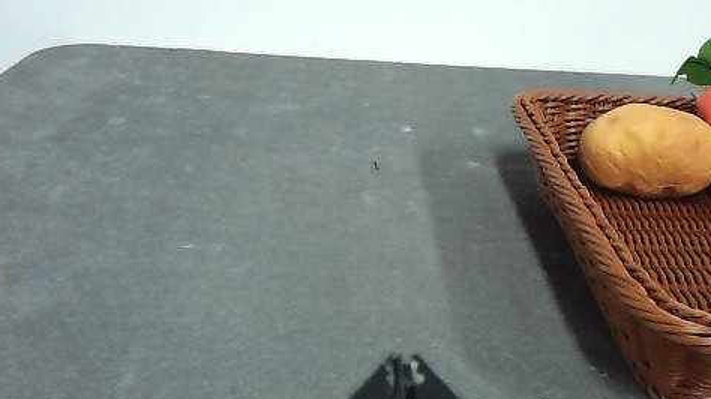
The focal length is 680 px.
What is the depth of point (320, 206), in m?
0.449
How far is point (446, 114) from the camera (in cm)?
62.0
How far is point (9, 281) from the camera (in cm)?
35.3
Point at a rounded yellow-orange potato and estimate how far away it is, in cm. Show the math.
Position in the image: (644, 150)
Edges: (643, 197), (659, 107)
Apparent size = sqrt((659 - 643)**2 + (197 - 107)**2) = 91 px
Physical size ~ 6.1 cm
Distance from the camera = focal length * physical size / apparent size = 680 * 6.1 / 91 = 45.6 cm
